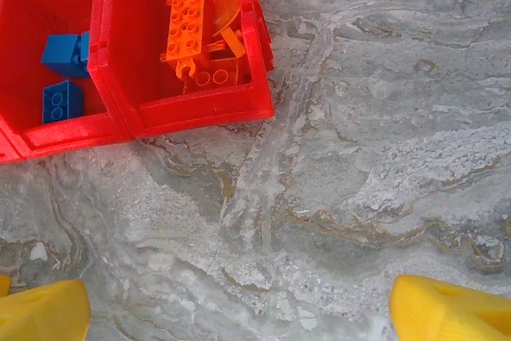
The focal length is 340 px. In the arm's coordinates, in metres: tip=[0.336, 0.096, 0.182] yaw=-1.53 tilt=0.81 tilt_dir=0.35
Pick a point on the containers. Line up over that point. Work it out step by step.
Containers: pixel (174, 117)
Going straight down, the gripper lands at: (309, 283)
Gap right in the picture ≈ -0.089 m
Gap up in the picture ≈ 0.127 m
Picture right, in the arm's axes = (cos(yaw), sin(yaw)) = (cos(-1.53), sin(-1.53)) = (0.041, -0.999)
Picture up, in the arm's axes = (-sin(yaw), cos(yaw)) = (0.999, 0.041)
Move = gap right × picture right + gap up × picture up = -0.089 × (0.041, -0.999) + 0.127 × (0.999, 0.041) = (0.123, 0.094) m
Goal = tip + move = (0.336, 0.096) + (0.123, 0.094) = (0.459, 0.190) m
Length of the move = √(0.123² + 0.094²) = 0.155 m
Lined up before moving (within 0.02 m)? 0.155 ≥ 0.02, so no
